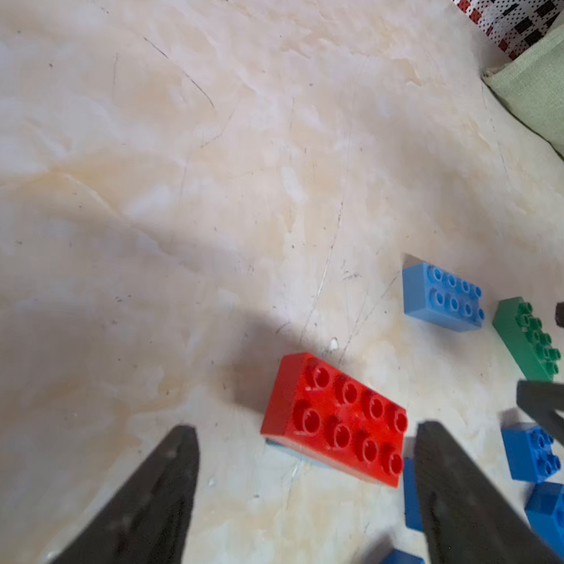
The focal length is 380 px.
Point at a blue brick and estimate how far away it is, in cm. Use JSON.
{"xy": [442, 299], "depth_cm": 25.2}
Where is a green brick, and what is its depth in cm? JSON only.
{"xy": [516, 325], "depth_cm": 31.1}
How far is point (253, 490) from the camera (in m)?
0.164
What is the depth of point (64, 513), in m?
0.126
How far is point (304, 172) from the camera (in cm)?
24.4
